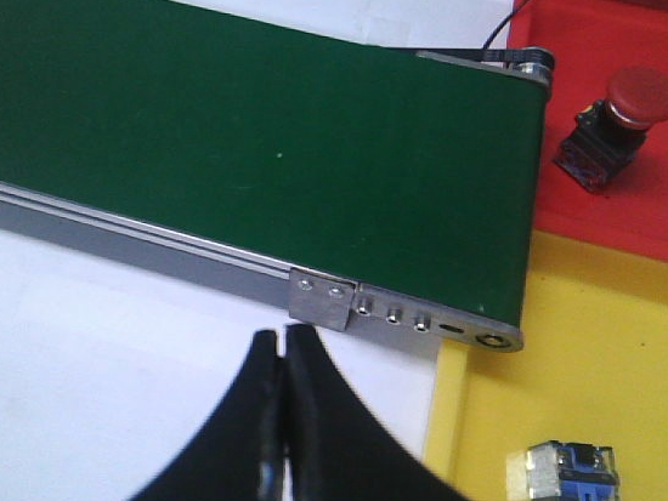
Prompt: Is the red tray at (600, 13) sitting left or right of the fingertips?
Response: I'm going with right.

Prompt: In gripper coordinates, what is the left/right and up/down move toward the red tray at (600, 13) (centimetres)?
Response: The gripper should go 24.1 cm right and 5.3 cm up.

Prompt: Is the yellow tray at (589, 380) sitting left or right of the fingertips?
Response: I'm going with right.

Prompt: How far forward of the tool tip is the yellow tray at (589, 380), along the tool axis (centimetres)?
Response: Estimated 17.4 cm.

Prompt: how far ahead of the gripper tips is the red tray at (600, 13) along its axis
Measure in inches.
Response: Around 14.7 in forward.

